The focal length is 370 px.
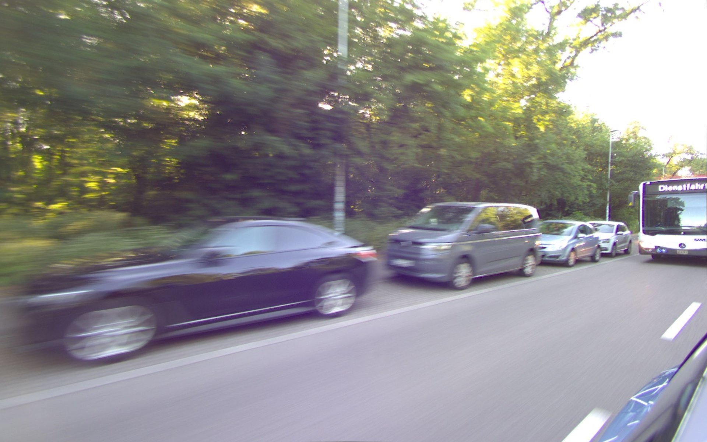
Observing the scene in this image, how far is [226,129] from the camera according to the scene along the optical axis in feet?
29.3

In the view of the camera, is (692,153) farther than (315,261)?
Yes

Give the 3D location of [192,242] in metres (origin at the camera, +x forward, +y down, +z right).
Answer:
(4.64, 0.32, -1.99)

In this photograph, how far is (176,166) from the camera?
31.9 feet

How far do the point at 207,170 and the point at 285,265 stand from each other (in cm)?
577

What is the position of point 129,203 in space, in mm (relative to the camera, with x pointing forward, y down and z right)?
(9969, -360, -5989)

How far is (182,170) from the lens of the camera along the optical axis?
9585 mm

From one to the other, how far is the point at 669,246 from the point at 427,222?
10.3 metres

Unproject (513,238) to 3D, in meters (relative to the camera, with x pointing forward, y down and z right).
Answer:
(8.93, 0.51, 4.01)

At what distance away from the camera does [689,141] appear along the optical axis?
62.7 meters

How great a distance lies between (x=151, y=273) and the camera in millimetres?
3873

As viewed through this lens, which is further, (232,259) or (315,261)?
(315,261)

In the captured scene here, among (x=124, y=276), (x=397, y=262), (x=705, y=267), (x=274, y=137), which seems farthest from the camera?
(x=705, y=267)

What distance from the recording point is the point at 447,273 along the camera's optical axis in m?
7.47

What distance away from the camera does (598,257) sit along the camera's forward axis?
1326 centimetres

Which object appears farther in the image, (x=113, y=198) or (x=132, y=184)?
(x=113, y=198)

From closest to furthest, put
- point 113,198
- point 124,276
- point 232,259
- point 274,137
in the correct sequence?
1. point 124,276
2. point 232,259
3. point 274,137
4. point 113,198

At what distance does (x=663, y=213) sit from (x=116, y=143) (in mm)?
21470

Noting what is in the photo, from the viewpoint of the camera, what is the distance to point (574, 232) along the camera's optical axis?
1204 centimetres

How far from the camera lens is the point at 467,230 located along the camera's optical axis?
7.92 m

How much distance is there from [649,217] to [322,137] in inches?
548

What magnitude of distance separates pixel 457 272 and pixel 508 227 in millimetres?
2256

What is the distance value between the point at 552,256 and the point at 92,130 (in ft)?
39.3
